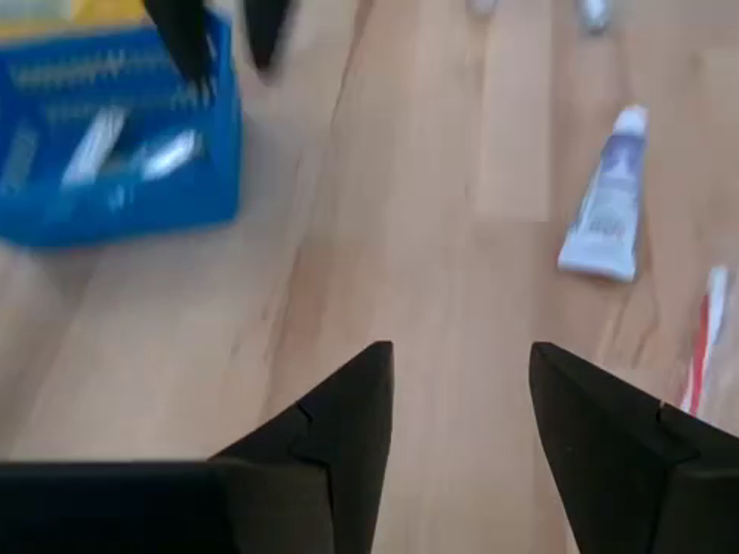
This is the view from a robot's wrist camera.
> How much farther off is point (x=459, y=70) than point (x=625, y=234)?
0.087 metres.
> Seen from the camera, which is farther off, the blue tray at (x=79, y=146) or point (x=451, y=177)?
The blue tray at (x=79, y=146).
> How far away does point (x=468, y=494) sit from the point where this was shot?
0.206 metres.
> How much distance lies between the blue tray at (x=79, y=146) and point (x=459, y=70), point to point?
0.246 metres.
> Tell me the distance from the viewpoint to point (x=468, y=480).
0.208 metres.
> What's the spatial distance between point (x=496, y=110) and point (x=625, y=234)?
0.116 metres.
